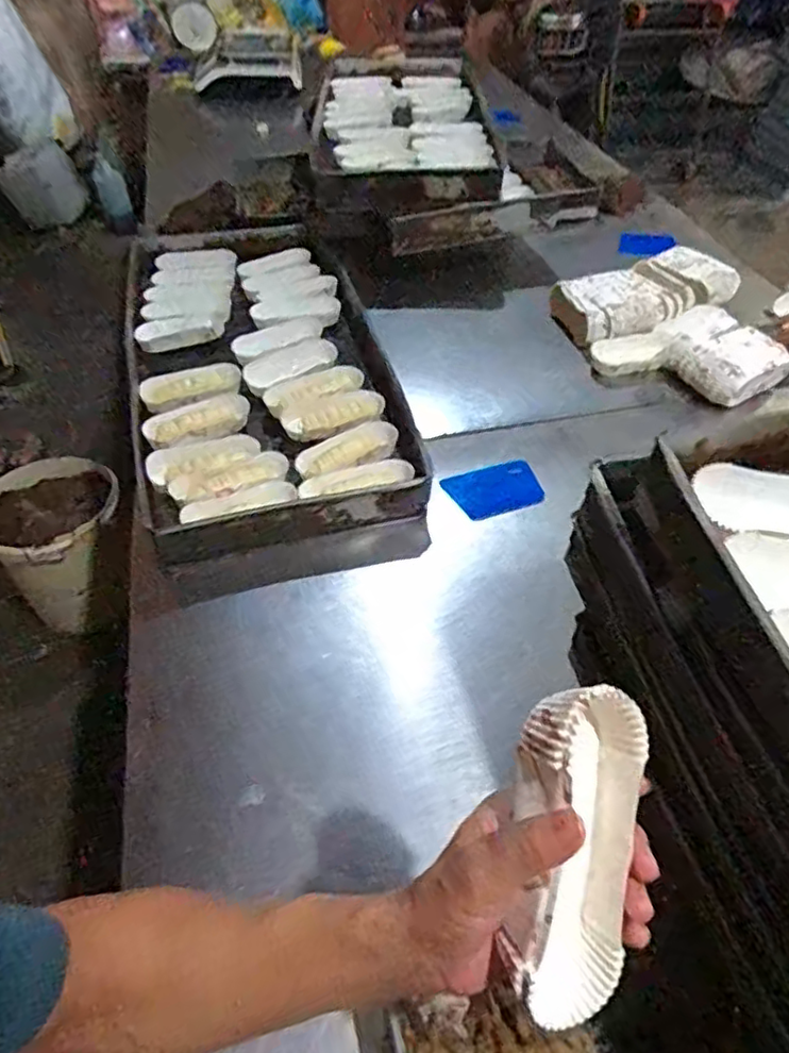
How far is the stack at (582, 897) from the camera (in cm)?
33.3
